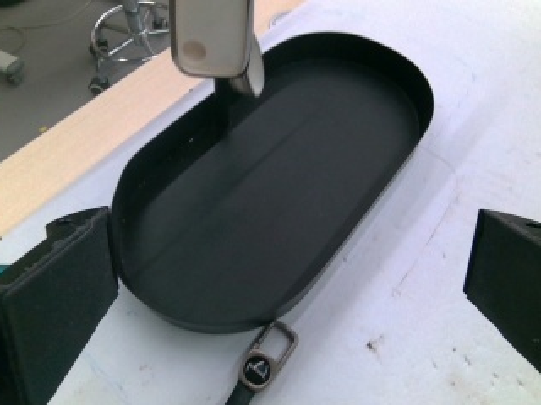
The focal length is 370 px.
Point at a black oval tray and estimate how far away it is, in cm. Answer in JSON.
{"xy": [244, 198], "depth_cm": 28.0}
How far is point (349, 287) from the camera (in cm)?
24.6
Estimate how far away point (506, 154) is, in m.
0.305
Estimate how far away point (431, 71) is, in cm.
35.7
